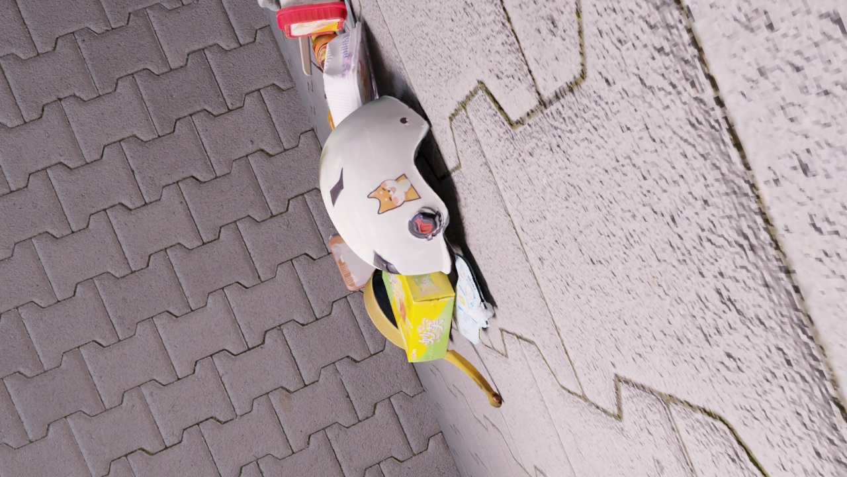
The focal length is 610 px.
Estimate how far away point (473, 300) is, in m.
0.918
